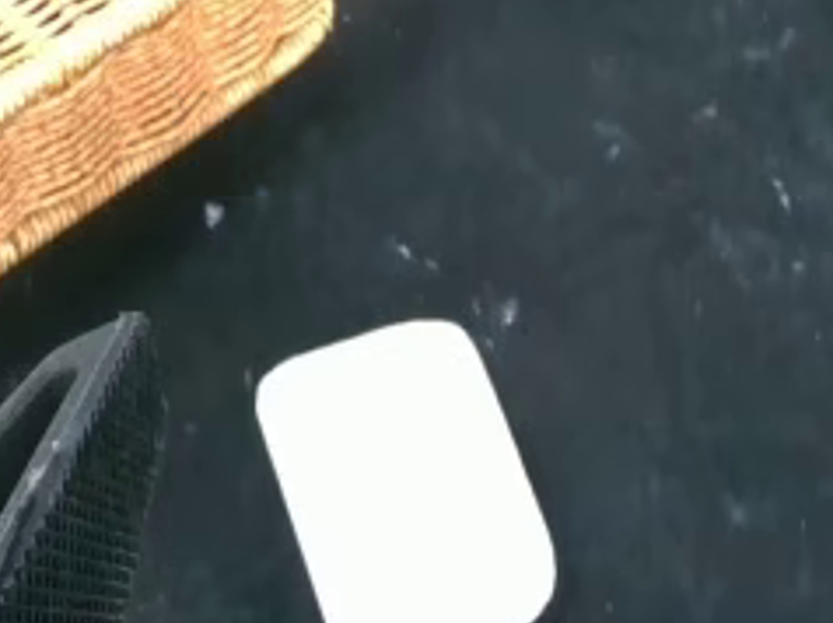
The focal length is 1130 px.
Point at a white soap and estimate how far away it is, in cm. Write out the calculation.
Location: (425, 547)
Opposite edges: (295, 533), (518, 459)
Size in pixels = sqrt((518 - 295)^2 + (533 - 459)^2) = 235 px
True size ≈ 5.9 cm
Distance from the camera = focal length * true size / size in pixels = 1130 * 5.9 / 235 = 28.4 cm
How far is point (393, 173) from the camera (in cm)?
34.4
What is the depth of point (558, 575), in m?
0.306
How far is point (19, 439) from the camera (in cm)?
10.0
